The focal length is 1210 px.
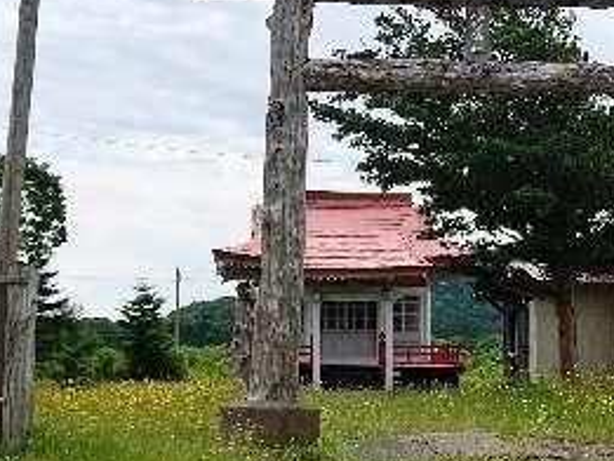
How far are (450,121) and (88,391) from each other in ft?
29.1

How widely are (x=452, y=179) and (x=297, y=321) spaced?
10925 mm

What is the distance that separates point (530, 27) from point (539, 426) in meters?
10.5

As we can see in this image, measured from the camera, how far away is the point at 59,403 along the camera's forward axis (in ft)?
61.3

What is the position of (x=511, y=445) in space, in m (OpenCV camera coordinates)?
(2.08, 2.19, 12.23)

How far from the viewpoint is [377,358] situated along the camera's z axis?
28.3 metres

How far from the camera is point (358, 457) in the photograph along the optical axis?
1148 cm

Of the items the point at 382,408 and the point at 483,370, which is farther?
the point at 483,370

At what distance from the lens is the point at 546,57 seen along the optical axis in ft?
74.1

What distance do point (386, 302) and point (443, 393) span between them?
15.7ft

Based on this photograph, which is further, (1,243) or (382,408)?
(382,408)

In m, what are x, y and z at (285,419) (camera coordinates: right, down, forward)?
(-0.20, 1.88, 12.18)

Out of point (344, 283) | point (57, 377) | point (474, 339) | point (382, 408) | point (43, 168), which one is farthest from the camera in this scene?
point (474, 339)

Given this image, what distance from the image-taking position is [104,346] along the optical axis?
3854cm

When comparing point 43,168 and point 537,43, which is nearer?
point 537,43

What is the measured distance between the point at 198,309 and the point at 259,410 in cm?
5507

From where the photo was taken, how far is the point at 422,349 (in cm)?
2839

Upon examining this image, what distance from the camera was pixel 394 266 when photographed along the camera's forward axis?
85.7ft

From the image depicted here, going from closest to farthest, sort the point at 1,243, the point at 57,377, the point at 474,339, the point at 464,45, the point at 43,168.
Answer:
the point at 1,243 → the point at 464,45 → the point at 57,377 → the point at 43,168 → the point at 474,339

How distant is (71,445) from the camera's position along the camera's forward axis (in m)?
10.6

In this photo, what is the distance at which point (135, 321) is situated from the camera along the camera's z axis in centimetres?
3477

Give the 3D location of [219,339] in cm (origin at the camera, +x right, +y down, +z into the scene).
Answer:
(-434, 553, 6244)

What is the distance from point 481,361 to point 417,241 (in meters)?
16.9
